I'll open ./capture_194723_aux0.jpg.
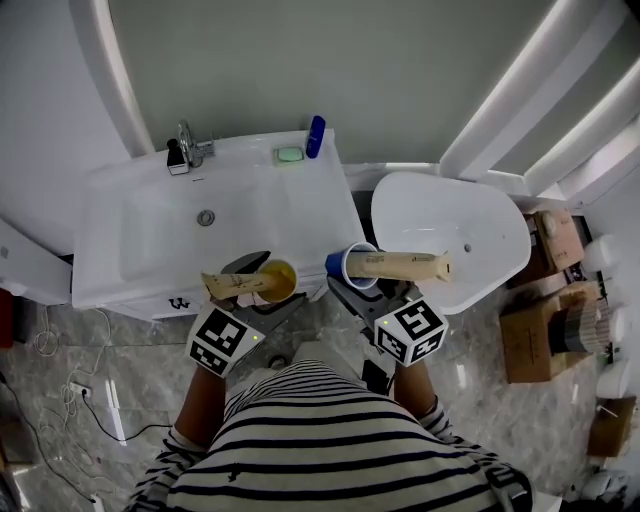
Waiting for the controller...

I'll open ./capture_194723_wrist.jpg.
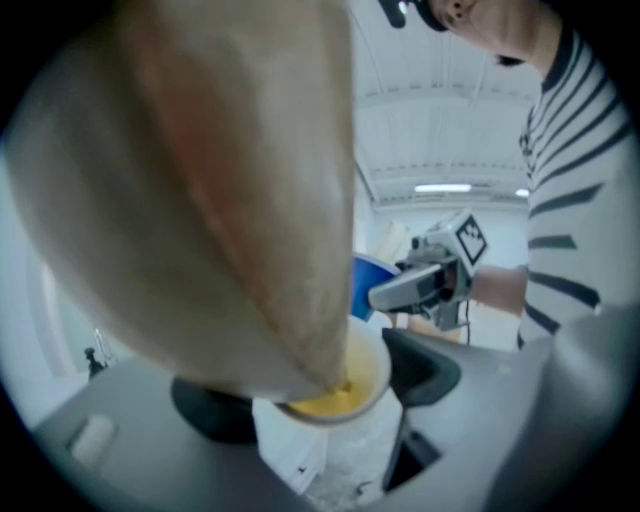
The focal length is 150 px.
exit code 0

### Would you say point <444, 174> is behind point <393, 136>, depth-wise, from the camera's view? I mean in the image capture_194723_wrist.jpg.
yes

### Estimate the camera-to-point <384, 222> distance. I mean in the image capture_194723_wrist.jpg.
12.7 ft

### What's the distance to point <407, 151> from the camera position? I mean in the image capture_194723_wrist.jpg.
6.6 ft

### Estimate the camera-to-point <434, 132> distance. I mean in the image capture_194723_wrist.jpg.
4.9 ft

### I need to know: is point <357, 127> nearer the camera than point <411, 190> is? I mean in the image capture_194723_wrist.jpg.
yes

